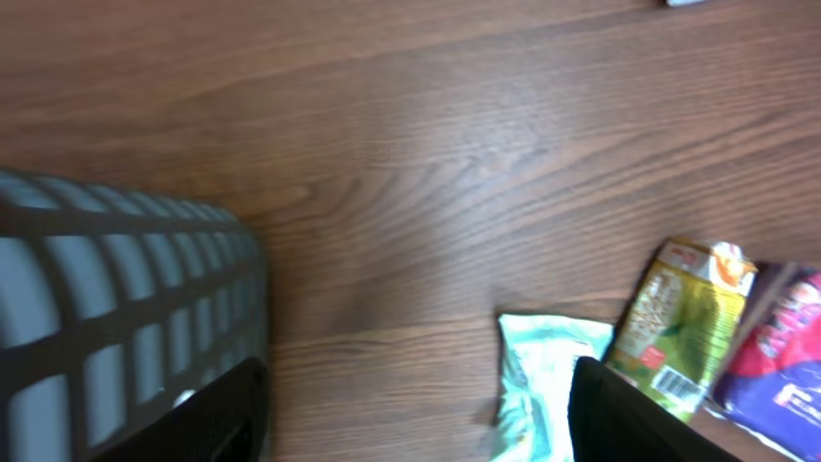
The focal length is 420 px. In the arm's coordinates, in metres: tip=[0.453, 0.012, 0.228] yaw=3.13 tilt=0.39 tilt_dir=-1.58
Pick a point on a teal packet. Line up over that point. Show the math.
Teal packet: pixel (545, 340)
Spot straight below the gripper: (411, 255)
Offset right in the image ≈ 0.100 m
Offset up in the image ≈ -0.060 m
Image right, in the arm's axes = (cos(yaw), sin(yaw)) = (cos(3.13), sin(3.13)) = (-1.000, 0.012)
Image up, in the arm's axes = (-sin(yaw), cos(yaw)) = (-0.012, -1.000)
Move = offset right × image right + offset up × image up = 0.100 × (-1.000, 0.012) + (-0.060) × (-0.012, -1.000) = (-0.099, 0.061) m
Target = tip + move = (0.453, 0.012) + (-0.099, 0.061) = (0.354, 0.073) m
Length of the move = √((-0.099)² + 0.061²) = 0.116 m
Lined up already (within 0.02 m)? 0.116 ≥ 0.02, so no
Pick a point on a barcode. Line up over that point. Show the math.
Barcode: pixel (674, 385)
Spot straight below the gripper: (411, 255)
Offset right in the image ≈ 0.178 m
Offset up in the image ≈ -0.080 m
Image right, in the arm's axes = (cos(yaw), sin(yaw)) = (cos(3.13), sin(3.13)) = (-1.000, 0.012)
Image up, in the arm's axes = (-sin(yaw), cos(yaw)) = (-0.012, -1.000)
Move = offset right × image right + offset up × image up = 0.178 × (-1.000, 0.012) + (-0.080) × (-0.012, -1.000) = (-0.177, 0.082) m
Target = tip + move = (0.453, 0.012) + (-0.177, 0.082) = (0.276, 0.094) m
Length of the move = √((-0.177)² + 0.082²) = 0.195 m
Lined up already (within 0.02 m)? 0.195 ≥ 0.02, so no
